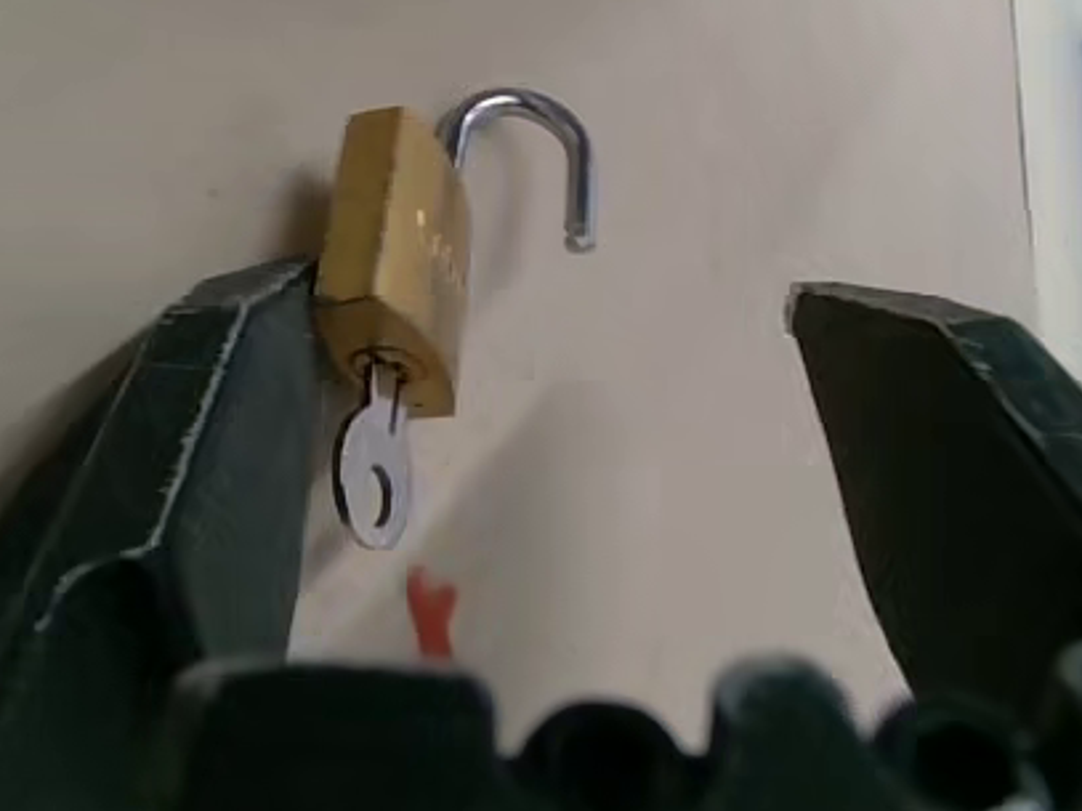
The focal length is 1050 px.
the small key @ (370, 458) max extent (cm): 1.7
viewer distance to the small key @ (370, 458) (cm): 10.0
